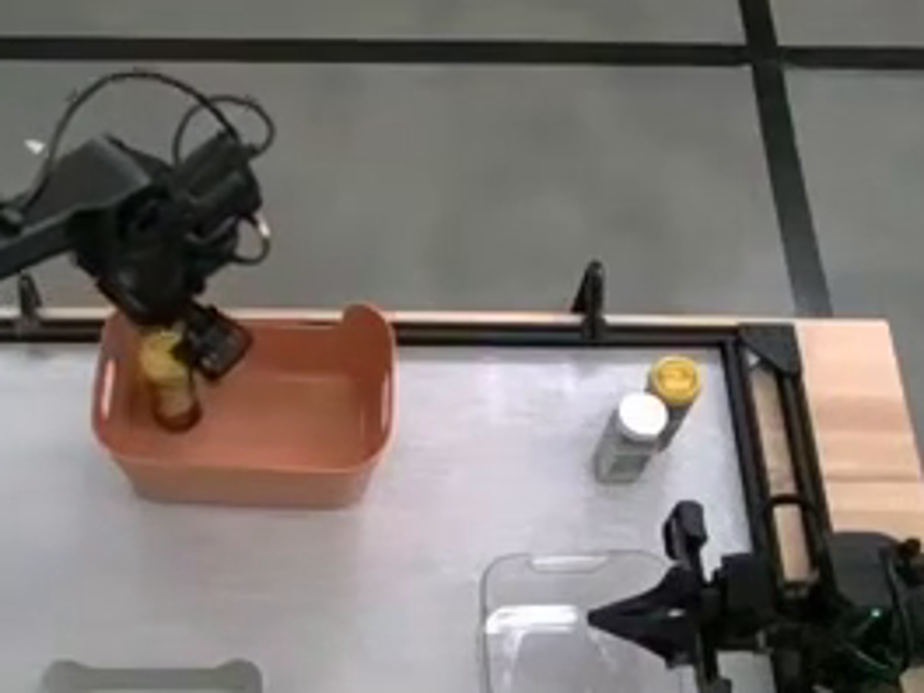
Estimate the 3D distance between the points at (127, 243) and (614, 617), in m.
0.470
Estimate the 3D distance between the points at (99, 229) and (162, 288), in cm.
12.7
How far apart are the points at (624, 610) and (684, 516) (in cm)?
9.0
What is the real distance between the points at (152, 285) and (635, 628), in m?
0.470
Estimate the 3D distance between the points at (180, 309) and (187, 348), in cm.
3.7
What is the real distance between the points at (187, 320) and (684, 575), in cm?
46.5
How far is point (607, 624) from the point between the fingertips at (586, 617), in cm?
1.8
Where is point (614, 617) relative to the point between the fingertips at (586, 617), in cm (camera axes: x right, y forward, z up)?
2.0, -0.9, 0.1
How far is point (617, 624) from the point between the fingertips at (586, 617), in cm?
2.5
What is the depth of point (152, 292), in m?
0.918
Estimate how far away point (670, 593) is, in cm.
86.3
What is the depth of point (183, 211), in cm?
83.5
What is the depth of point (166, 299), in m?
0.938
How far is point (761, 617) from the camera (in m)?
0.794
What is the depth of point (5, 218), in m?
0.772
